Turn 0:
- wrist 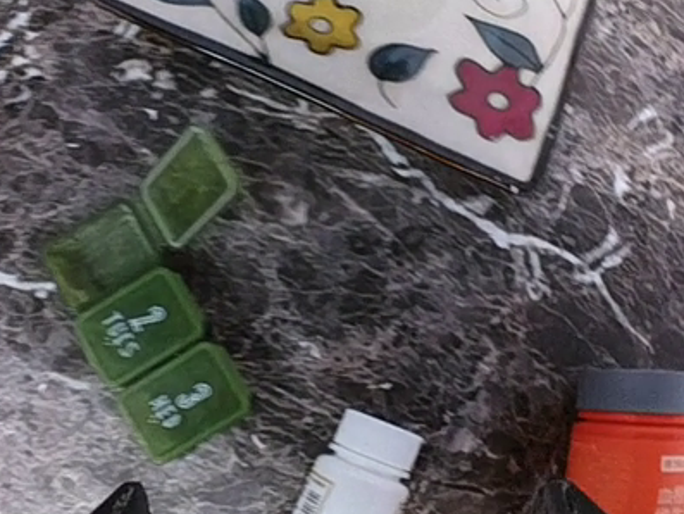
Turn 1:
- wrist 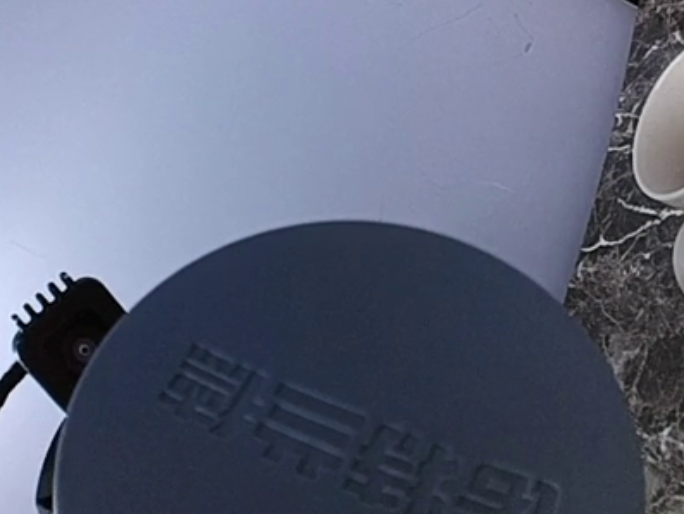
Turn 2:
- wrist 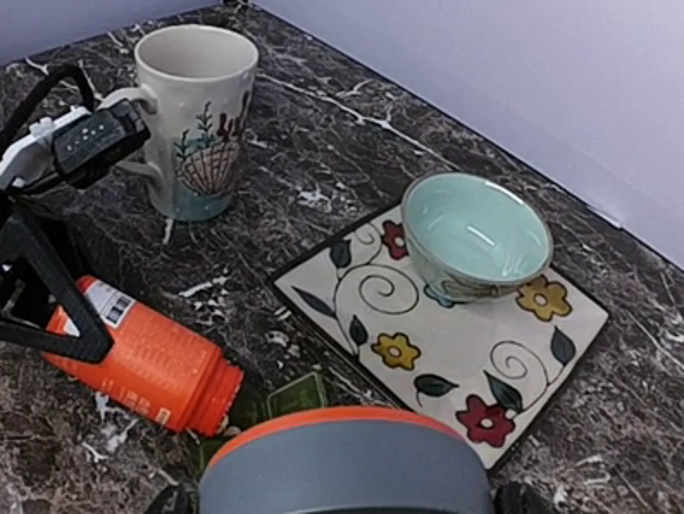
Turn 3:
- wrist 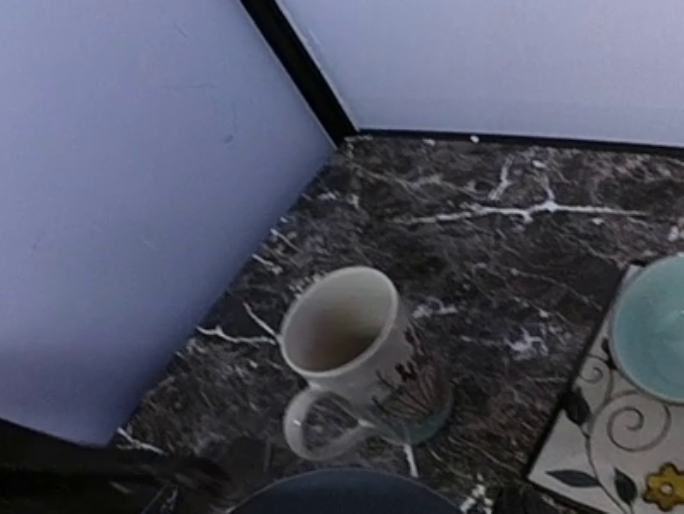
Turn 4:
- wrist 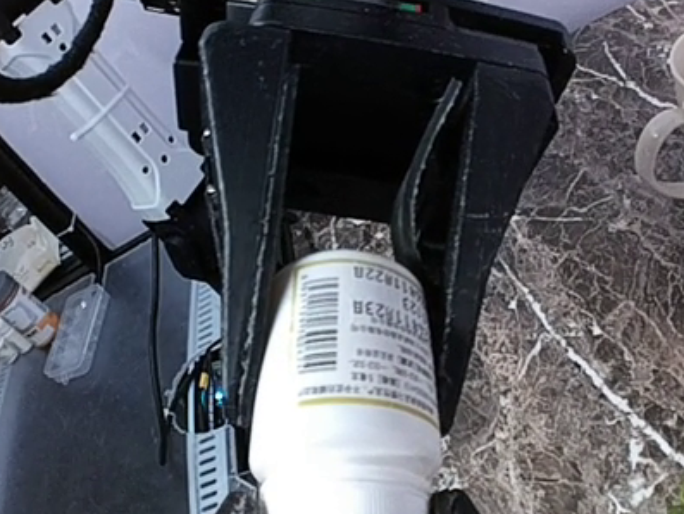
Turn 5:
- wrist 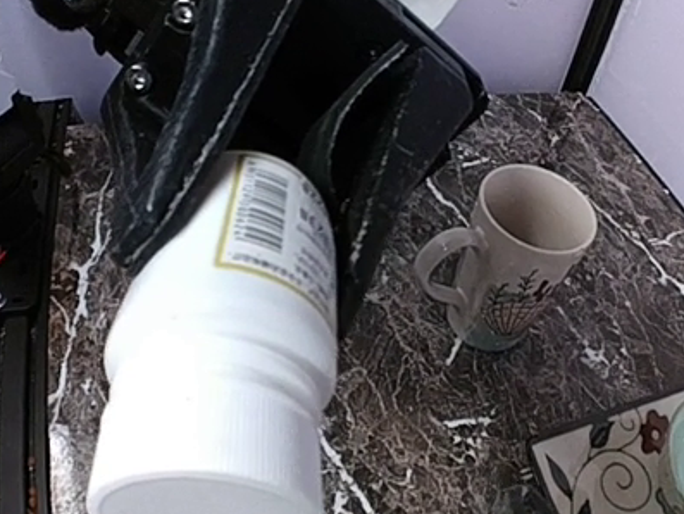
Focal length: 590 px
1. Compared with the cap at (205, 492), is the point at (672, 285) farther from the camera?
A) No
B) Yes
B)
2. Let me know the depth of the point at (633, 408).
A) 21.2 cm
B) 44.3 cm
B)
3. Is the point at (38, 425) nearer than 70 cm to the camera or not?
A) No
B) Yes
B)
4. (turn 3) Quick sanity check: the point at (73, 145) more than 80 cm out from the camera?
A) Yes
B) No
B)
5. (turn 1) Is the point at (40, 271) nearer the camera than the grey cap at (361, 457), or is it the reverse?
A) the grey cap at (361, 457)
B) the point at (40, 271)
A)
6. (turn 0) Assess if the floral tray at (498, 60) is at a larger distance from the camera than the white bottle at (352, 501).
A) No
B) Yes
B)
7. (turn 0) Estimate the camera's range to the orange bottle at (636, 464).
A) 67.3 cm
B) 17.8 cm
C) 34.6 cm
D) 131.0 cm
B)
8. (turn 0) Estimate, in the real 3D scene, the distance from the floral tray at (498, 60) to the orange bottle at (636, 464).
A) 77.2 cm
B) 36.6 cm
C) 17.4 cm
C)
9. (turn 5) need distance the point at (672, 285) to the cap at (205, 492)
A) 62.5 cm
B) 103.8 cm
A)
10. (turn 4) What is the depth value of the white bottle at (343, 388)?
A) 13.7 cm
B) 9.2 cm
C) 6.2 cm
B)
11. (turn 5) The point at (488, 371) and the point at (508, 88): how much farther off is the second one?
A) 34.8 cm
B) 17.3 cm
A)
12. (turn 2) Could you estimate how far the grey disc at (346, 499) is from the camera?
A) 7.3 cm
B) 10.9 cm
A)
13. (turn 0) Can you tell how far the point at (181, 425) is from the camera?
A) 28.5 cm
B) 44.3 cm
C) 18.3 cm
C)
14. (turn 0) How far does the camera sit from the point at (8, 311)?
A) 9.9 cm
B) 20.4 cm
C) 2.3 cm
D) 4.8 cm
B)
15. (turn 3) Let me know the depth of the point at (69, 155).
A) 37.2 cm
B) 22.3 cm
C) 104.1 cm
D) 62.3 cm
D)
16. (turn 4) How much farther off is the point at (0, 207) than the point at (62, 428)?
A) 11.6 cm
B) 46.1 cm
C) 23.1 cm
B)
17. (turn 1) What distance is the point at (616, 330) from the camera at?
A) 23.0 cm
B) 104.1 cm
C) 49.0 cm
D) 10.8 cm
C)
